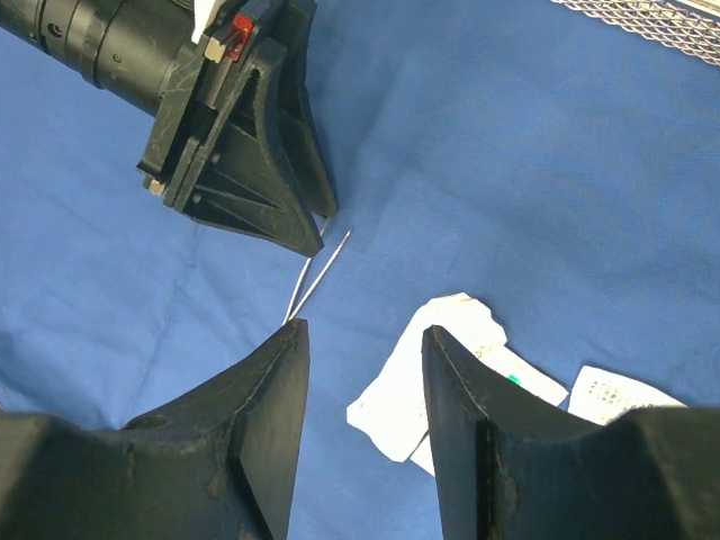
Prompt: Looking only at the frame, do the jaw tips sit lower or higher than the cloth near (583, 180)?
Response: lower

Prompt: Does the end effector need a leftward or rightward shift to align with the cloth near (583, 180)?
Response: right

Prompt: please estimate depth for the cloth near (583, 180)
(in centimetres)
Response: 25.7

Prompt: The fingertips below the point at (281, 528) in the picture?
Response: no

